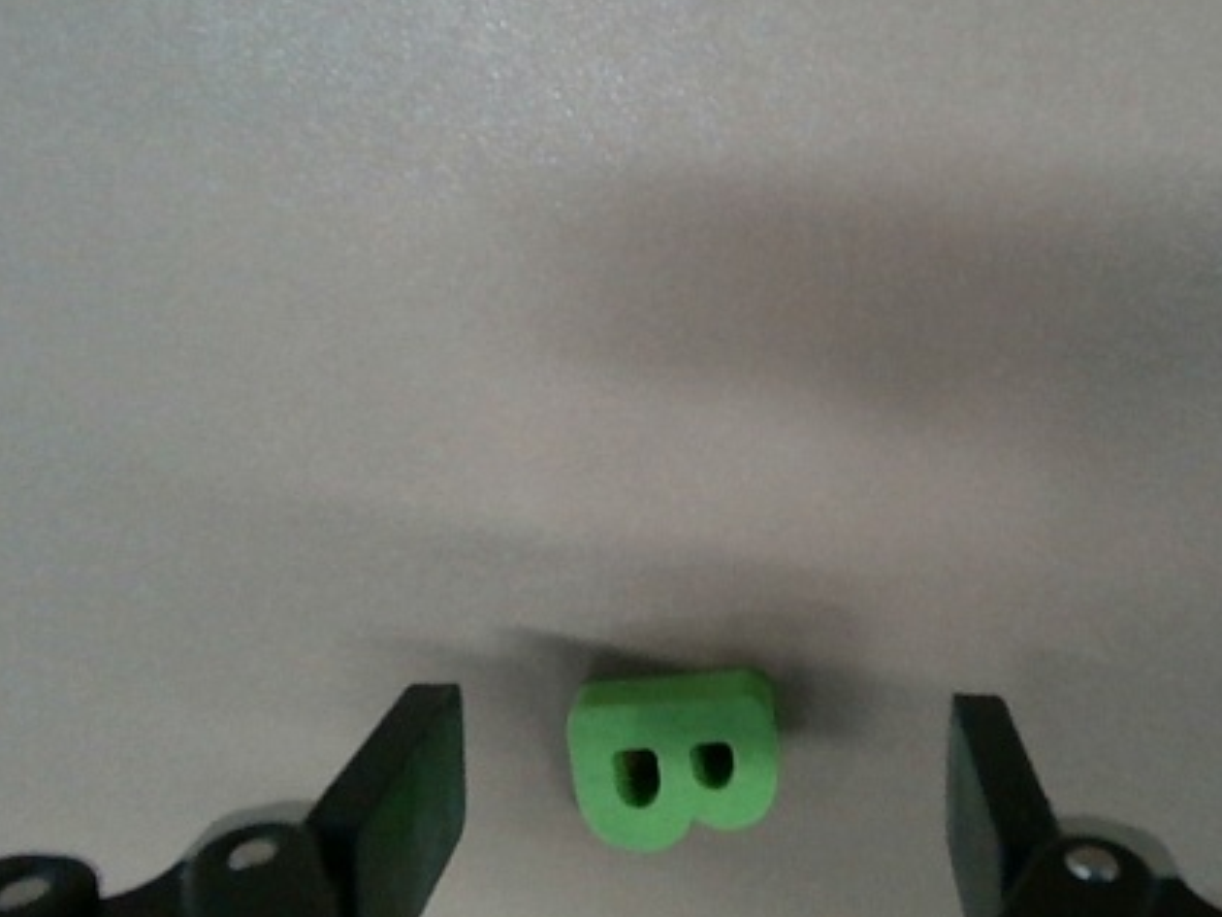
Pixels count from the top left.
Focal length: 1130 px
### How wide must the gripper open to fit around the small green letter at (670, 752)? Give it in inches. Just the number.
1.2

